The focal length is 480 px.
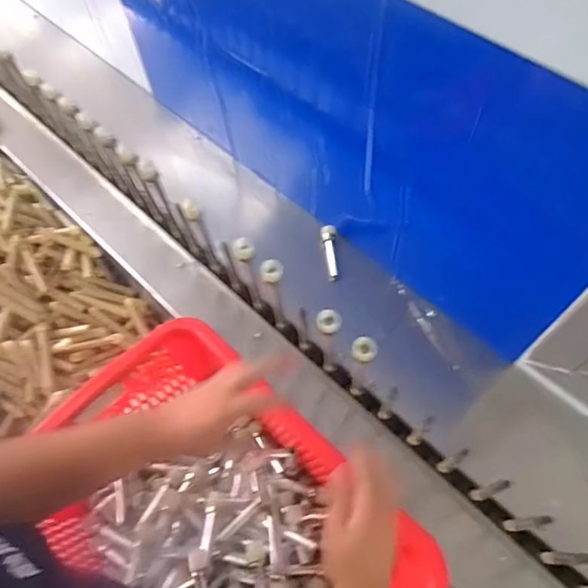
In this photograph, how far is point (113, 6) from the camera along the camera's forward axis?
4.297 feet

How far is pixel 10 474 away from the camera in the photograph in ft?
1.531

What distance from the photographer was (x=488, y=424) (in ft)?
2.509

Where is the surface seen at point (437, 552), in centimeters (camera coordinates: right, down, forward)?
(17.3, 30.6, 58.7)

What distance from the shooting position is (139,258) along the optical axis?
1131 mm

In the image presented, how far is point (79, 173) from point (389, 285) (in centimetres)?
70.5

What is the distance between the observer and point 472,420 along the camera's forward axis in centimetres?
78.0

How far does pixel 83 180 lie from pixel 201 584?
2.638 ft

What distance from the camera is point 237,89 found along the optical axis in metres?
1.056

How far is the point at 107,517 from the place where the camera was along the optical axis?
744 millimetres

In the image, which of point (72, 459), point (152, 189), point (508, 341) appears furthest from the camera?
point (508, 341)

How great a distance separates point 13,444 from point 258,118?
0.854 metres

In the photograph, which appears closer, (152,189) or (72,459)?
(72,459)

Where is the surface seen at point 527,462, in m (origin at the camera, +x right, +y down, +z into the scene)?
(0.340, 0.244, 0.693)

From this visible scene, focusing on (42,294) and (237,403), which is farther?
(42,294)

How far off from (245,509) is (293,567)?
9.7 cm

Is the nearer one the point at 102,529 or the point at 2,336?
the point at 102,529

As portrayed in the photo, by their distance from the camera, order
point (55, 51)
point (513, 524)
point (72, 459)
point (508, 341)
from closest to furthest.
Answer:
1. point (72, 459)
2. point (513, 524)
3. point (508, 341)
4. point (55, 51)

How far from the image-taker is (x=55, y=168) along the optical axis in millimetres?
1033

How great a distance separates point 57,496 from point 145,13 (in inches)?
38.63

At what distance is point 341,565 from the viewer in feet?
1.451

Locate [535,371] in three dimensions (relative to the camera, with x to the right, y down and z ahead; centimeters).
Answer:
(35.0, 11.1, 67.6)

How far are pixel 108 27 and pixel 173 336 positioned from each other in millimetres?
1139
